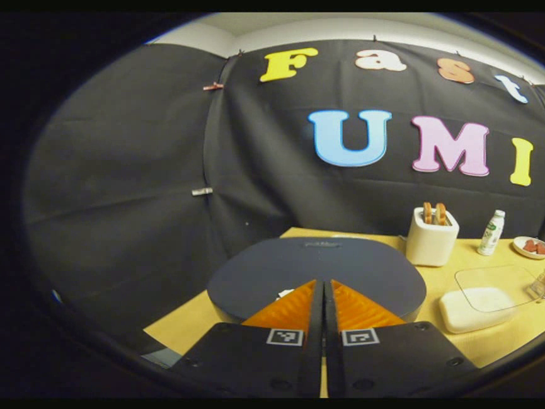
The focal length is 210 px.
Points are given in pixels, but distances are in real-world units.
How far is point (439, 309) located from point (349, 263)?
34.2 cm

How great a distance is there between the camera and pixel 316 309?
0.324 feet

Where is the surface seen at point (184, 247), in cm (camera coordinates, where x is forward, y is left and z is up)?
(95.1, 46.5, -24.3)

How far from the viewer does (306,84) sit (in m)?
0.74

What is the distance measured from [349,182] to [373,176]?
4.13 inches

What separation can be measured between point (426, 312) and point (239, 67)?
4.418 feet

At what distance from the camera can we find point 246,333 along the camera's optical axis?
0.07 meters

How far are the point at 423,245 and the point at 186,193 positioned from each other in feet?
3.31

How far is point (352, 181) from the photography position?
0.78 meters

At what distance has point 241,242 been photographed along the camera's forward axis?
107.6 centimetres

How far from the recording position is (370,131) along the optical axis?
679mm

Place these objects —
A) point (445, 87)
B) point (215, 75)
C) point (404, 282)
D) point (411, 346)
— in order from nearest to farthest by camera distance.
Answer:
point (411, 346) < point (404, 282) < point (445, 87) < point (215, 75)

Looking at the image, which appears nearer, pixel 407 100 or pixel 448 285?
pixel 448 285

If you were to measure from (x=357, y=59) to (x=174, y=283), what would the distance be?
148.0 cm

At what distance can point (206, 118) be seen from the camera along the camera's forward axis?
942 millimetres

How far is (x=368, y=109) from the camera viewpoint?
2.151ft

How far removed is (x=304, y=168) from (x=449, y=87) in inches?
31.03

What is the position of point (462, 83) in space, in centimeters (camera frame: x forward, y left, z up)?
(39.0, -72.8, 61.1)

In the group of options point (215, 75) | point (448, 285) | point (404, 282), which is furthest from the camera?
point (215, 75)

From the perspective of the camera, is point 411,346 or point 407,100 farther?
point 407,100

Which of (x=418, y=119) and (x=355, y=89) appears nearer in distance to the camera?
(x=418, y=119)

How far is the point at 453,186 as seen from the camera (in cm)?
56.4

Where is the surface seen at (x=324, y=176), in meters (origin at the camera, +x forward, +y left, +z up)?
(0.829, -0.220, 0.136)
